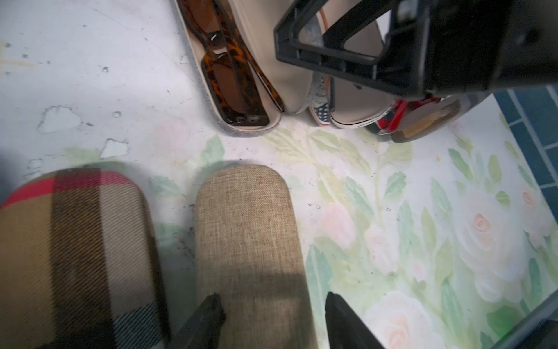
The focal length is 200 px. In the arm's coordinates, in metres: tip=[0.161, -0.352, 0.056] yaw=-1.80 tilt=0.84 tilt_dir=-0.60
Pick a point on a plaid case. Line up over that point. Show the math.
Plaid case: pixel (82, 295)
Spot straight below the gripper: (267, 292)
Offset right in the picture ≈ -0.081 m
Offset up in the picture ≈ 0.004 m
Picture right, in the arm's axes = (cos(yaw), sin(yaw)) = (cos(-1.80), sin(-1.80)) = (-0.227, -0.974)
Picture up, in the arm's axes = (-sin(yaw), cos(yaw)) = (0.974, -0.227)
Move = offset right * picture right + offset up * picture up = -0.081 * (-0.227, -0.974) + 0.004 * (0.974, -0.227) = (0.022, 0.078) m
Goal = tip + move = (0.161, -0.352) + (0.022, 0.078) = (0.183, -0.274) m
Distance to move = sqrt(0.022^2 + 0.078^2) = 0.081 m
Lined up before moving (within 0.02 m)? 0.081 >= 0.02, so no
